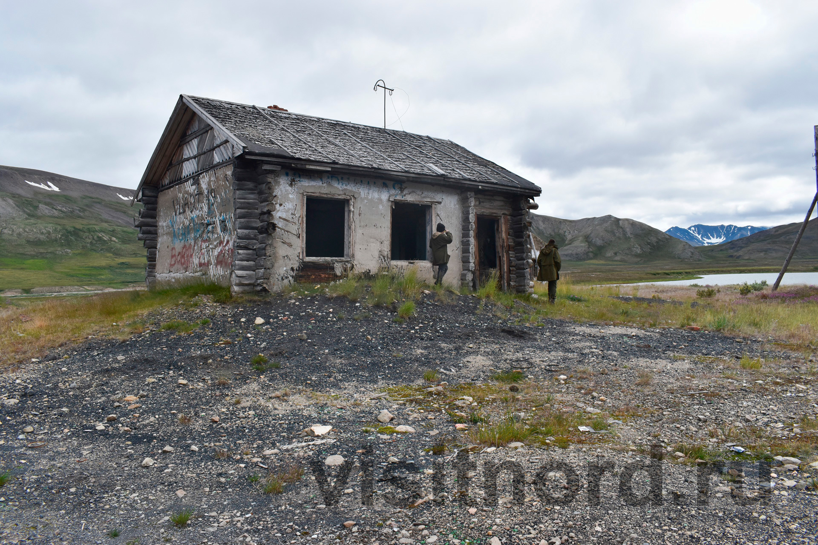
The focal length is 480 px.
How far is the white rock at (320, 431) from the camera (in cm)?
448.4
